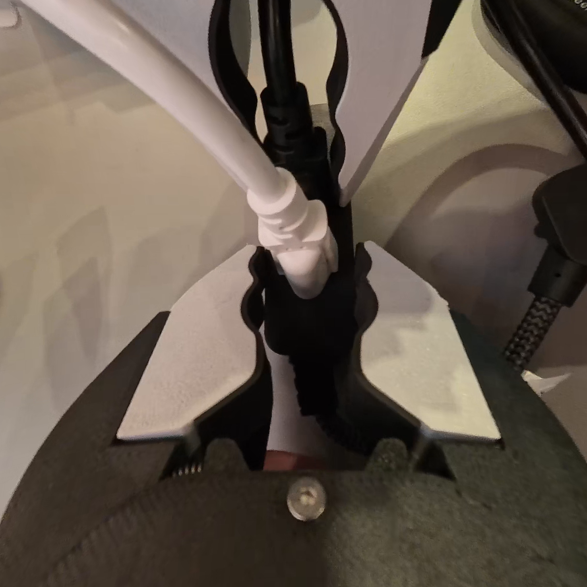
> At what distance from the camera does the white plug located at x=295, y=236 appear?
95 millimetres.
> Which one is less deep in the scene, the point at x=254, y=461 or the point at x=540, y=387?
The point at x=540, y=387.
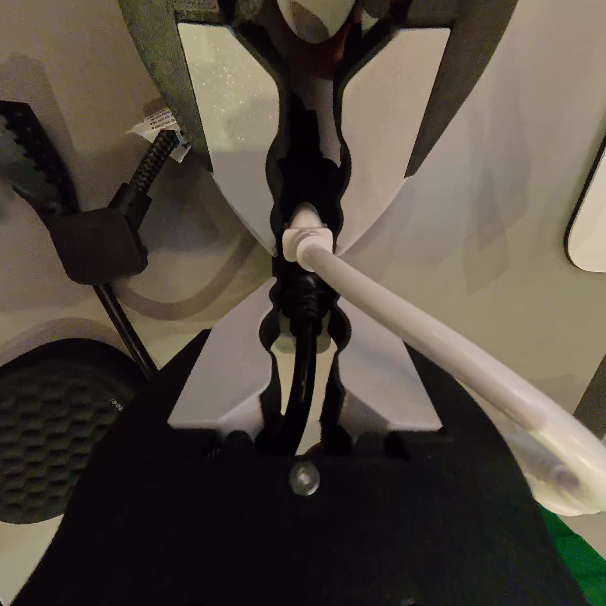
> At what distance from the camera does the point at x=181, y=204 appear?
159 millimetres.
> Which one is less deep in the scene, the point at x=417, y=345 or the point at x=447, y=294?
The point at x=417, y=345.
